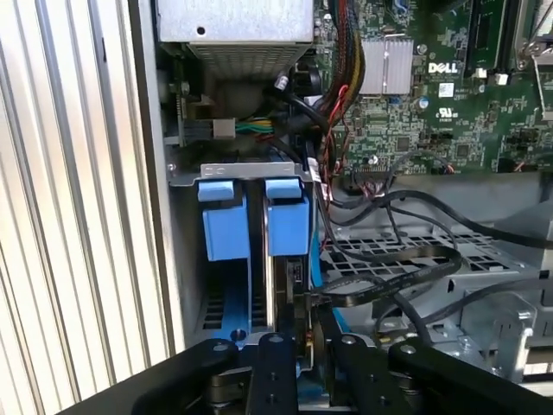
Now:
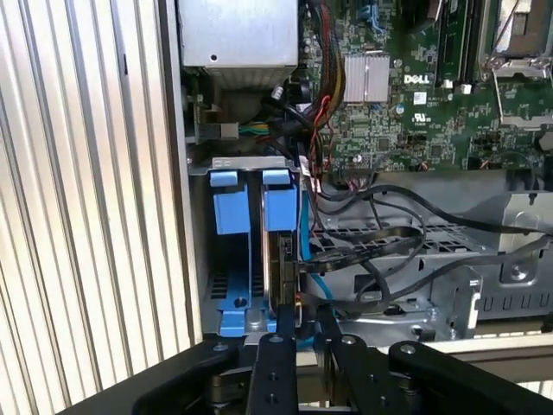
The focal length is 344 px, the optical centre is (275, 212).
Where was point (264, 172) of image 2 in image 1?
[268, 182]
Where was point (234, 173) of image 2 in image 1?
[229, 183]
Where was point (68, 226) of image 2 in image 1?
[41, 237]
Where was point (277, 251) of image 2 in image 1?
[284, 279]
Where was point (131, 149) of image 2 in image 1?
[113, 149]
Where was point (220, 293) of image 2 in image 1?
[215, 321]
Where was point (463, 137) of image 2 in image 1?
[494, 136]
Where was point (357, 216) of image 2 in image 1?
[371, 225]
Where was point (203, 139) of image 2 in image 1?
[190, 140]
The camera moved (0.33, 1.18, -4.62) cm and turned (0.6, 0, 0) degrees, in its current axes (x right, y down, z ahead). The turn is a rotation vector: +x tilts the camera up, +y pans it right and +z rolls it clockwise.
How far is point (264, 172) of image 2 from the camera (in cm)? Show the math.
Same point in image 1: (268, 182)
Lens distortion: small
Without the rotation = (268, 182) rotated by (-0.6, 0, 0) degrees = (268, 186)
Shift in y = 186 - 172 = 14 px
Pixels from centre = 186 - 212 = -26 px
Depth = (focal length · move down - pixels from centre · move ahead) / shift = (344 · 1.18 - (-26) · (-4.62)) / 14 = (405.92 - 120.12) / 14 = 285.8 / 14 = 20.4 cm
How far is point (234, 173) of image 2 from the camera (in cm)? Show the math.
Same point in image 1: (229, 183)
Lens distortion: small
Without the rotation = (229, 183) rotated by (-0.6, 0, 0) degrees = (229, 187)
Shift in y = 187 - 173 = 14 px
Pixels from centre = 187 - 212 = -25 px
Depth = (focal length · move down - pixels from centre · move ahead) / shift = (344 · 1.18 - (-25) · (-4.62)) / 14 = (405.92 - 115.5) / 14 = 290.42 / 14 = 20.7 cm
